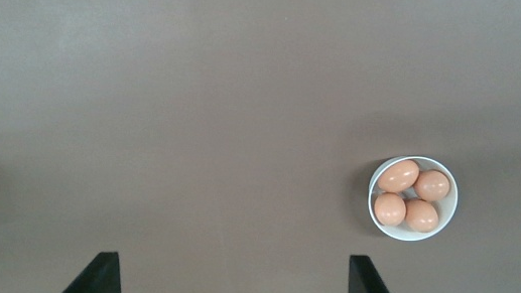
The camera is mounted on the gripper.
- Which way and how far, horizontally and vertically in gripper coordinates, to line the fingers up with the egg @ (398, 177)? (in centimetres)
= 19.5 right, then 5.7 down
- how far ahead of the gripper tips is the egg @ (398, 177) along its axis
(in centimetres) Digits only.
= 35.1
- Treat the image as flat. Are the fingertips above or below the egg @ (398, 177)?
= below
